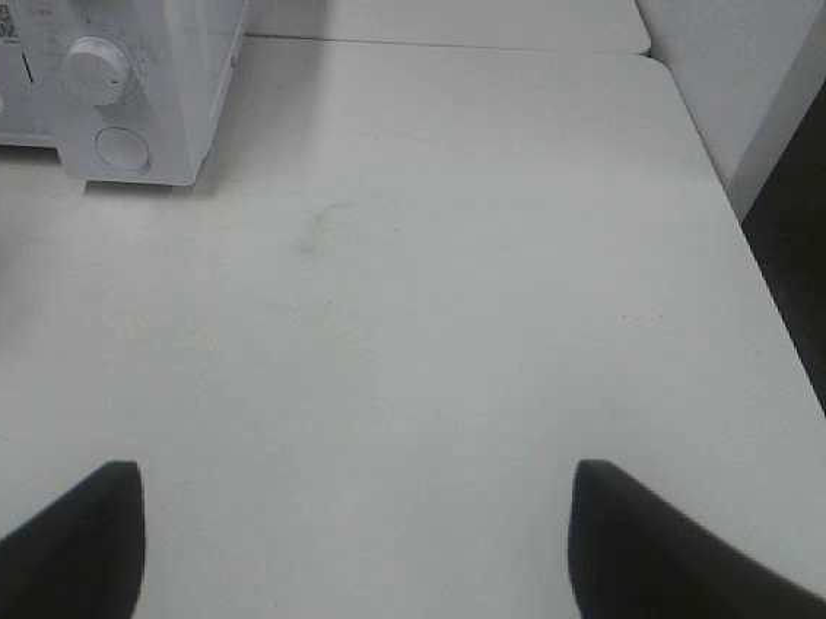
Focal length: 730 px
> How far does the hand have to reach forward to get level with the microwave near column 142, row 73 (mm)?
383
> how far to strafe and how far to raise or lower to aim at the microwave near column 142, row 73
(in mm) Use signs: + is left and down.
[127, -54]
